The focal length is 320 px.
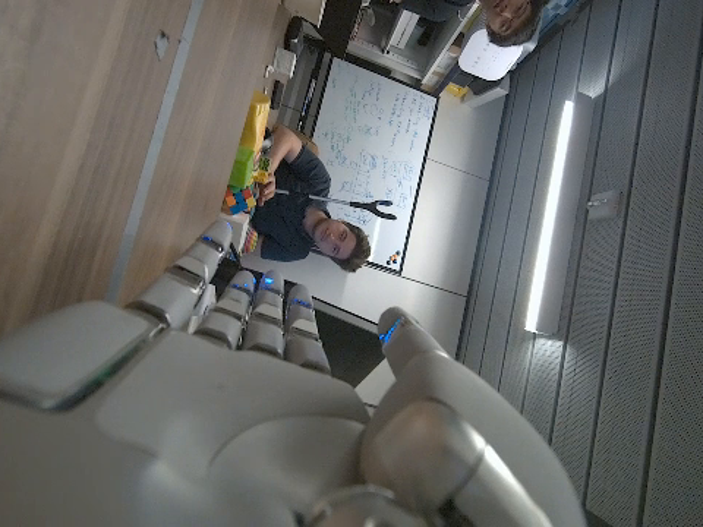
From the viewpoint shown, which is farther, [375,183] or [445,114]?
[445,114]

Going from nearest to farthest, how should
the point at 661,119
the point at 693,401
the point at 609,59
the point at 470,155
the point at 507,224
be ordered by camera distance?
the point at 693,401 → the point at 661,119 → the point at 609,59 → the point at 507,224 → the point at 470,155

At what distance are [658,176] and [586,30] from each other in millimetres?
1146

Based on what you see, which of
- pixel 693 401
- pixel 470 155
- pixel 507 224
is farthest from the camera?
pixel 470 155

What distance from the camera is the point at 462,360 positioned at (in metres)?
2.379

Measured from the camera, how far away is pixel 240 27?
0.370 meters

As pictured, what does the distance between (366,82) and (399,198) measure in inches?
28.36

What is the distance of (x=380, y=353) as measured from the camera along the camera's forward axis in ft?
2.735

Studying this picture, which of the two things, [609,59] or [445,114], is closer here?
[609,59]

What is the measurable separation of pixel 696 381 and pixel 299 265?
1.908 meters

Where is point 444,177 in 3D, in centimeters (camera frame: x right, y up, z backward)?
(68.4, 59.1, -251.5)

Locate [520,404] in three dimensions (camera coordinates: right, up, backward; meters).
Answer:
(0.907, -0.711, -1.825)

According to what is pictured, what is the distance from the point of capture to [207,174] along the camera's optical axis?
37.4 centimetres

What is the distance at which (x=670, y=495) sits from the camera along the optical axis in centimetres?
116.6

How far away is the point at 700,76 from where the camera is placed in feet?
4.698

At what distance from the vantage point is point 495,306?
220.0 centimetres

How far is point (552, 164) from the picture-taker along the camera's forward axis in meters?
1.845

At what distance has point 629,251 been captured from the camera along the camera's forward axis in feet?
4.943

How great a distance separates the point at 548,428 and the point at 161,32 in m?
1.985

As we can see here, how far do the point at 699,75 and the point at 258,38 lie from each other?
1847 millimetres

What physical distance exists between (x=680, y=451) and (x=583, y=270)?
2.471 feet

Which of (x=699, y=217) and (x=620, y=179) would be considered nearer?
(x=699, y=217)

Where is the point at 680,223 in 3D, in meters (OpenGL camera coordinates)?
(1.252, 0.140, -1.358)
